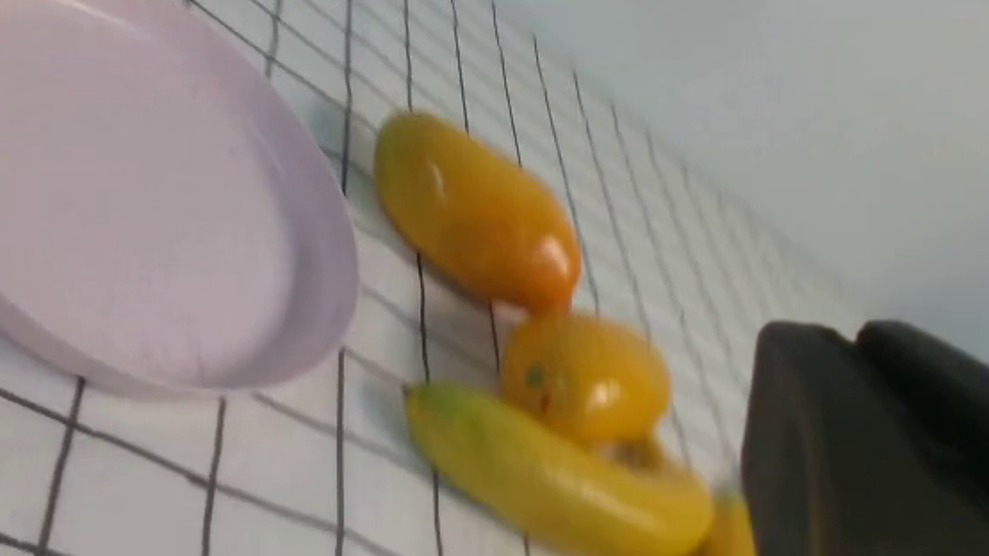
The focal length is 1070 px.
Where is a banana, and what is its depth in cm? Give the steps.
Location: (553, 482)
Opposite edges: (528, 534), (565, 441)
Size in pixels = √((565 - 528)² + (534 - 441)²) = 100 px
Physical size ≈ 3.7 cm
Depth = focal length · physical size / size in pixels = 1070 · 3.7 / 100 = 39.6 cm
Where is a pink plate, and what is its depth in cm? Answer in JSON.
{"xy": [100, 180], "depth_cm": 36.6}
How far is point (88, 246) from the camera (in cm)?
34.3
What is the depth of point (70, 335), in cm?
31.6
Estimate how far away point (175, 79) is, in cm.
43.2
